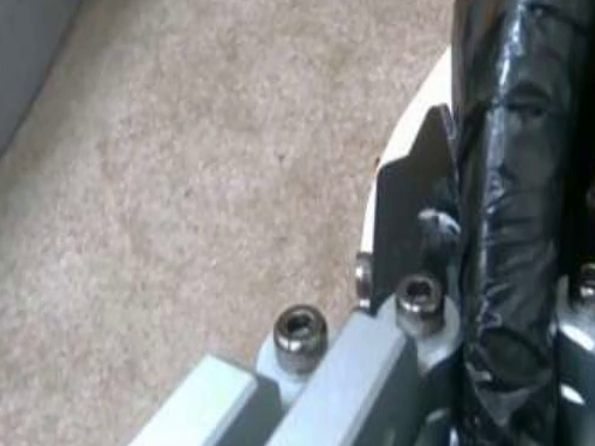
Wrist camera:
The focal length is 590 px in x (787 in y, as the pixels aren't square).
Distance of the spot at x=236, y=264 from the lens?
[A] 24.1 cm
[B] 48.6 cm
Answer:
[B]
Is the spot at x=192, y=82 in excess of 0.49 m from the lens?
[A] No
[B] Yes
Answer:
[B]
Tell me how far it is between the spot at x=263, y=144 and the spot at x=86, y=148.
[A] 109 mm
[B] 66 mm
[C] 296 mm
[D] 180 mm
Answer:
[D]
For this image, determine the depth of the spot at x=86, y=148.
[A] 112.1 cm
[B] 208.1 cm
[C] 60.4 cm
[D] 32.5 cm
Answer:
[C]
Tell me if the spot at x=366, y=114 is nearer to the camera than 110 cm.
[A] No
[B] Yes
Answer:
[B]
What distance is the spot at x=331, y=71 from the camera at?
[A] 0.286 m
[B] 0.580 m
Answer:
[B]
